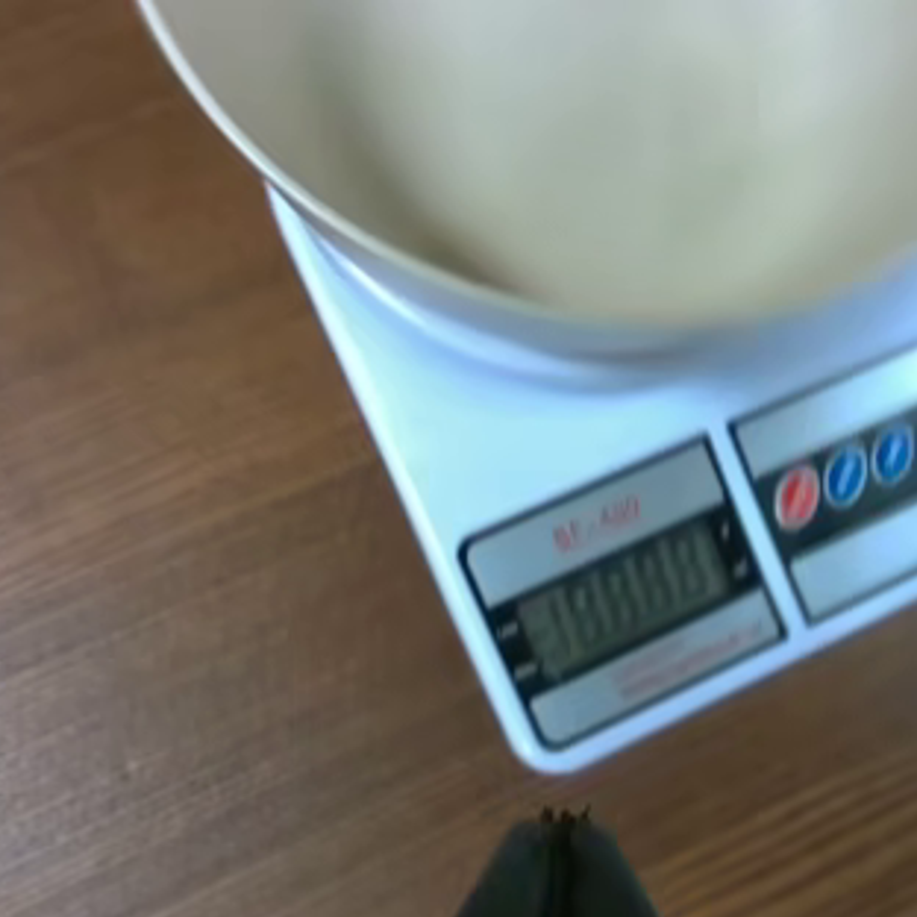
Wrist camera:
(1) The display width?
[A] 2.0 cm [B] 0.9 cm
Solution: A
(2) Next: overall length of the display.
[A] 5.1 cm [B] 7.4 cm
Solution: A
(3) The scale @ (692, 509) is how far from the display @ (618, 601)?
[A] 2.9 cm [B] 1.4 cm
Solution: A
